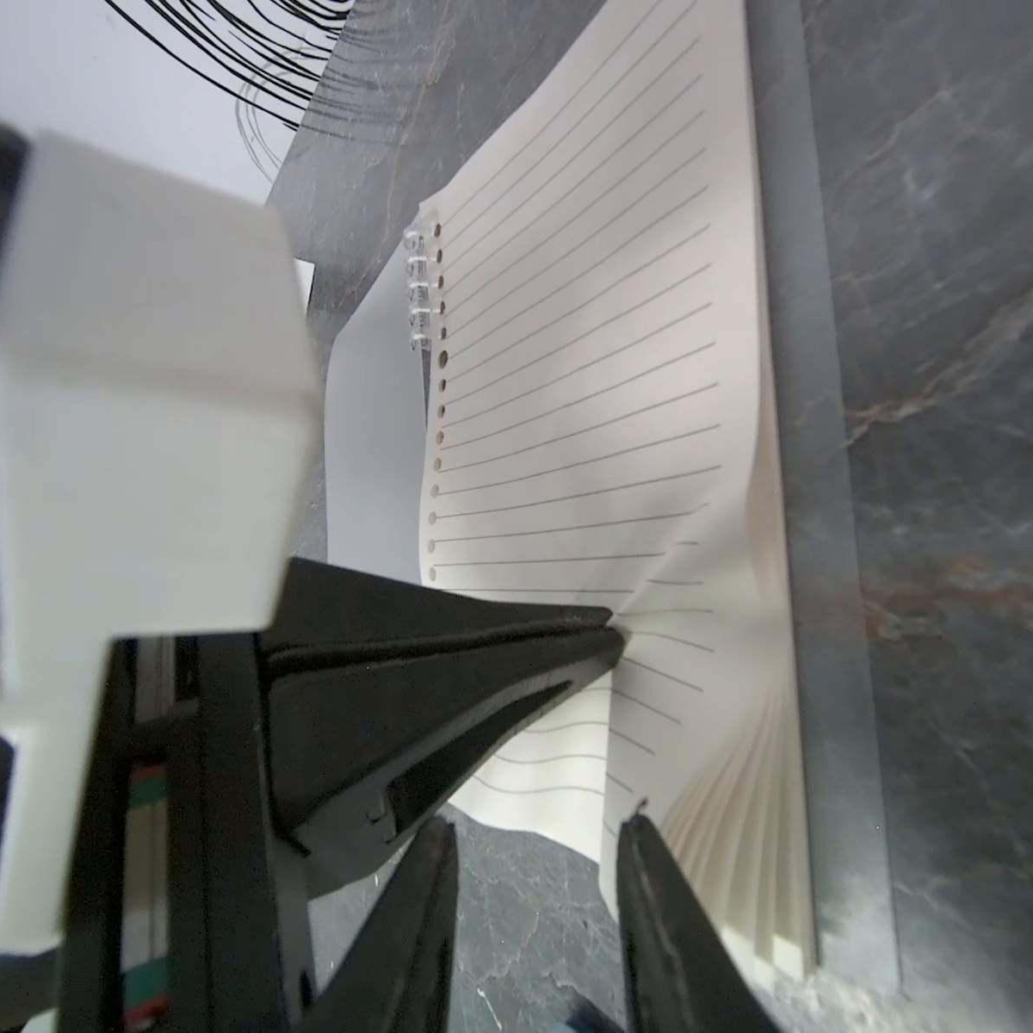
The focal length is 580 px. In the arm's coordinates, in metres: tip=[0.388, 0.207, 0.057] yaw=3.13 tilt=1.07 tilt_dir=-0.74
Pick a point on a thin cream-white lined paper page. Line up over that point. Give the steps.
Thin cream-white lined paper page: pixel (601, 417)
Going straight down, the gripper lands at: (691, 800)
Gap right in the picture ~ -0.026 m
Gap up in the picture ~ 0.082 m
Picture right, in the arm's axes = (cos(yaw), sin(yaw)) = (cos(3.13), sin(3.13)) = (-1.000, 0.012)
Picture up, in the arm's axes = (-sin(yaw), cos(yaw)) = (-0.012, -1.000)
Move = gap right * picture right + gap up * picture up = -0.026 * (-1.000, 0.012) + 0.082 * (-0.012, -1.000) = (0.025, -0.082) m
New position = tip + move = (0.388, 0.207) + (0.025, -0.082) = (0.413, 0.125) m
Distance to move = sqrt(0.025**2 + (-0.082)**2) = 0.086 m
Lined up before moving (within 0.02 m)? 0.086 >= 0.02, so no
